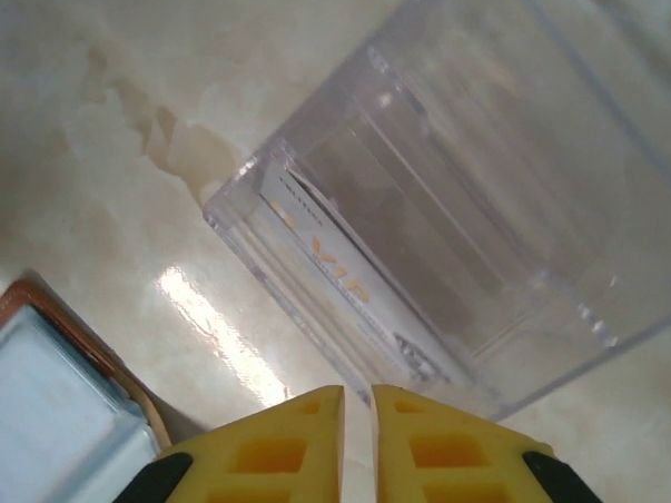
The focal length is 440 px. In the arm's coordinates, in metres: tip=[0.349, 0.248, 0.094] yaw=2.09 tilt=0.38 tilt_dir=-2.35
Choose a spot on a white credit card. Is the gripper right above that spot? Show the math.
White credit card: pixel (394, 329)
Spot straight below the gripper: (379, 311)
Error right in the image ≈ 0.006 m
Error up in the image ≈ -0.008 m
Image right, in the arm's axes = (cos(yaw), sin(yaw)) = (cos(2.09), sin(2.09)) = (-0.496, 0.868)
Image up, in the arm's axes = (-sin(yaw), cos(yaw)) = (-0.868, -0.496)
Move = error right * image right + error up * image up = 0.006 * (-0.496, 0.868) + (-0.008) * (-0.868, -0.496) = (0.004, 0.009) m
Target = tip + move = (0.349, 0.248) + (0.004, 0.009) = (0.353, 0.257) m
Distance to move = sqrt(0.004^2 + 0.009^2) = 0.010 m
Lined up (within 0.02 m)? 0.010 < 0.02, so yes
